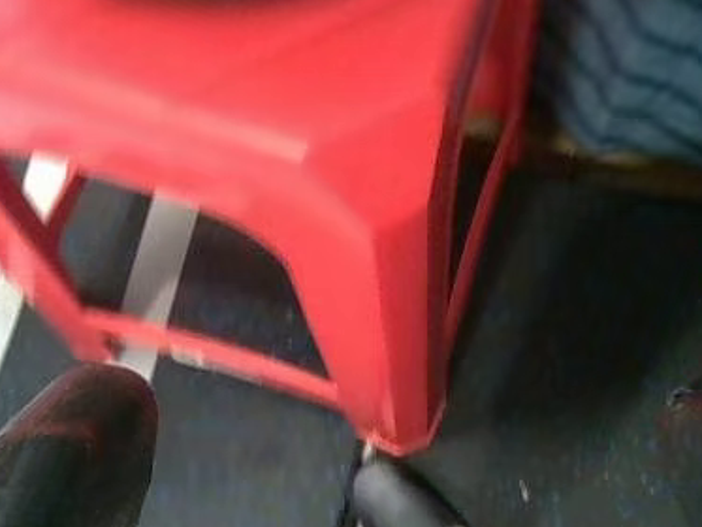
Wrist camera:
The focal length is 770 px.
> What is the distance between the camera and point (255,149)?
27.9 cm
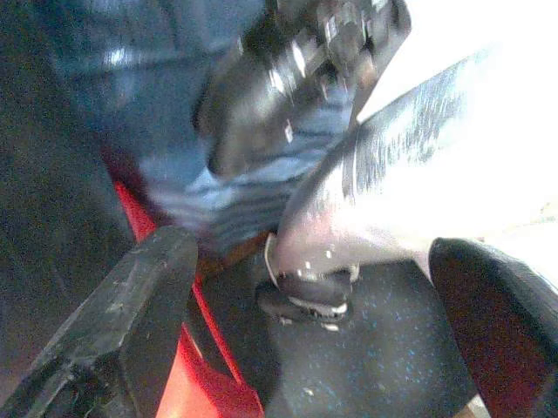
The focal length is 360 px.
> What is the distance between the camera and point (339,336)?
66.8 cm
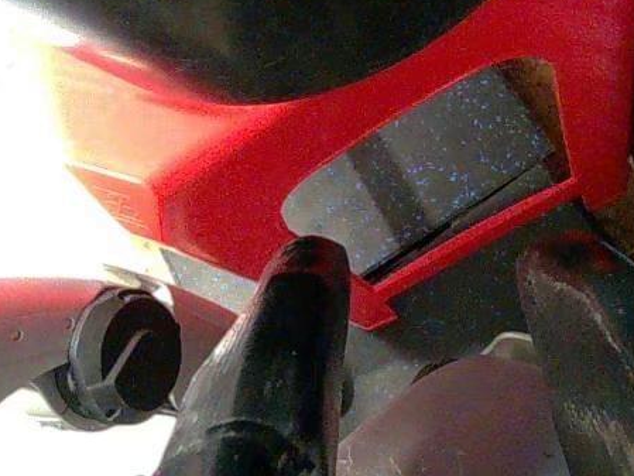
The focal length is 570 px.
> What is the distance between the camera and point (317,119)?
24.8 cm
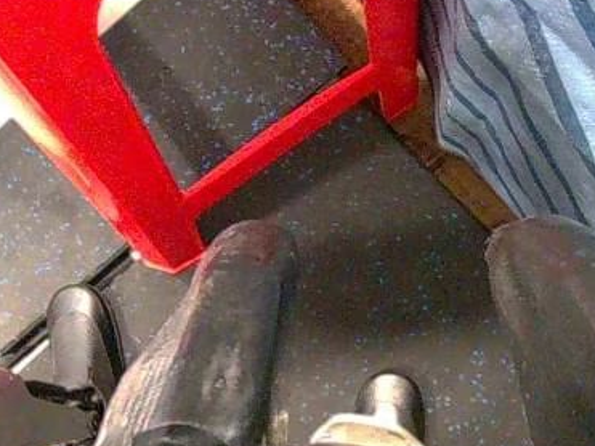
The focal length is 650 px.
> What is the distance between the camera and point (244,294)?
7.0 cm
